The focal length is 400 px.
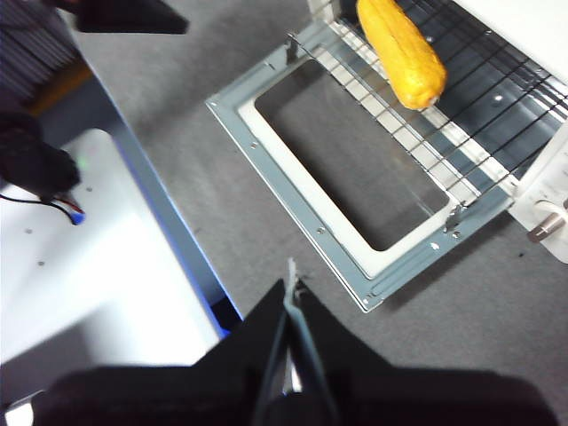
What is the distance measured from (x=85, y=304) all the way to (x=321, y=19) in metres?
0.412

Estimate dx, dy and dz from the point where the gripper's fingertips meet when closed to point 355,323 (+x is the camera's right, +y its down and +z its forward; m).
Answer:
(0.062, 0.082, 0.253)

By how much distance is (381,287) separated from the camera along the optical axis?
0.343 metres

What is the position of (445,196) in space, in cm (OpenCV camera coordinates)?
(15.7, -1.5, 40.6)

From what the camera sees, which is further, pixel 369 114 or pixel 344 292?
pixel 369 114

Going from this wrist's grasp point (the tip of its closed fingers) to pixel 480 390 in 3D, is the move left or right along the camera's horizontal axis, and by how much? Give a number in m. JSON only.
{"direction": "right", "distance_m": 0.026}

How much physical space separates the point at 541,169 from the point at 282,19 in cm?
38.1

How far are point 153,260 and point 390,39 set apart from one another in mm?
326

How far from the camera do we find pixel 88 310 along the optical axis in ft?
1.457

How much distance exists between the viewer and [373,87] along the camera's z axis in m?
0.429

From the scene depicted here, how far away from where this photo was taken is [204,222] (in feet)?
1.494

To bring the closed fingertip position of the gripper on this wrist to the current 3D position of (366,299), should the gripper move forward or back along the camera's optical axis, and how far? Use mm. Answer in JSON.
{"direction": "forward", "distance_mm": 209}

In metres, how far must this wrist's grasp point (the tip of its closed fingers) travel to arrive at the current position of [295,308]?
0.027

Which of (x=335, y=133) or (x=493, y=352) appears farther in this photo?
(x=335, y=133)

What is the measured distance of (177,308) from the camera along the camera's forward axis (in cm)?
42.3

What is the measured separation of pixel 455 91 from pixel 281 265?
264mm

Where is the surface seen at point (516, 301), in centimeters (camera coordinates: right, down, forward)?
(20.2, 8.1, 36.2)

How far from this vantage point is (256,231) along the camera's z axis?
1.442ft

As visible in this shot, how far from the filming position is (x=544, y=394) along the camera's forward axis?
1.097ft

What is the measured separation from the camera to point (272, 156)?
412 mm

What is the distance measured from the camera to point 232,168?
0.471 meters

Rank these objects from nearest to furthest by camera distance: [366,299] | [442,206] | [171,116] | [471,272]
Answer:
[366,299] → [471,272] → [442,206] → [171,116]

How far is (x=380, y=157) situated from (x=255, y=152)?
13.6 cm

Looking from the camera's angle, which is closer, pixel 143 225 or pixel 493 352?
pixel 493 352

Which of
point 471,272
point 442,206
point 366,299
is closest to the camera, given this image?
point 366,299

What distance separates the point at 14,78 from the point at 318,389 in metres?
1.762

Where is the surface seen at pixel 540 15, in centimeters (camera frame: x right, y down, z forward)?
(13.8, -10.9, 22.1)
